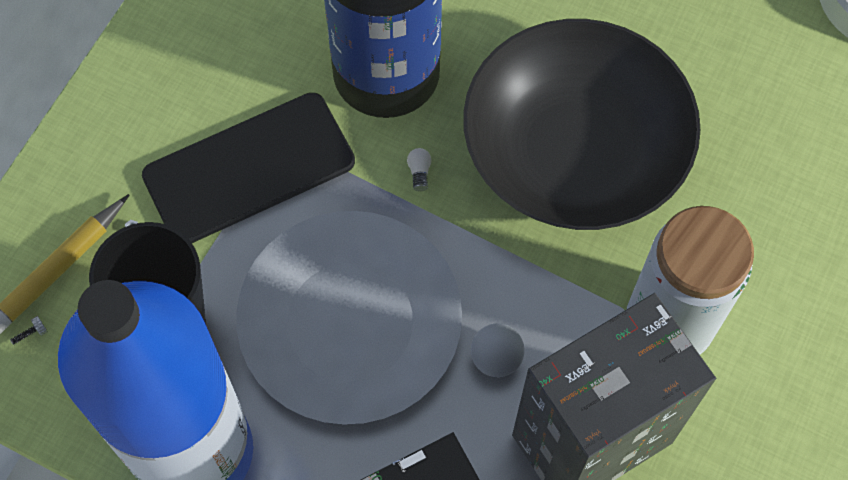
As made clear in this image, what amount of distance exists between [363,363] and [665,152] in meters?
0.29

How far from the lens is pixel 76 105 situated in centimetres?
113.8

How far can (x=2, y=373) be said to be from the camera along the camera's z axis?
105.1 cm

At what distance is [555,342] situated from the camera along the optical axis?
1.06 meters

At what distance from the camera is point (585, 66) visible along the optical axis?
1.14 metres

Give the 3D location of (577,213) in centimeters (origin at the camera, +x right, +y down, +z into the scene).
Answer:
(11.9, -2.1, 108.6)

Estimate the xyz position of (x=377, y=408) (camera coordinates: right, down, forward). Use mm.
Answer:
(-34, 123, 1024)

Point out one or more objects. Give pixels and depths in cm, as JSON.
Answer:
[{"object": "bulb", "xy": [419, 168], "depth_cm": 109.9}, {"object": "jar", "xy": [698, 270], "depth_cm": 92.3}]

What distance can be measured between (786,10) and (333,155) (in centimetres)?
40.0

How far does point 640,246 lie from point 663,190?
0.05m

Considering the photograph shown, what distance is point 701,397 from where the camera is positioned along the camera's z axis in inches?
35.91

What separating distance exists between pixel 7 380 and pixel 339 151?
1.009 ft

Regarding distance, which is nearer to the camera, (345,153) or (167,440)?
(167,440)

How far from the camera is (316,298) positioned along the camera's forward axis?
1070mm

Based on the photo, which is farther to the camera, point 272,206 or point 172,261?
point 272,206

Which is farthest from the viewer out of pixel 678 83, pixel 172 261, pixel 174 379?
pixel 678 83

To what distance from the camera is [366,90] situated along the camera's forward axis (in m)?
1.10

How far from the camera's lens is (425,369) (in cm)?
103.8
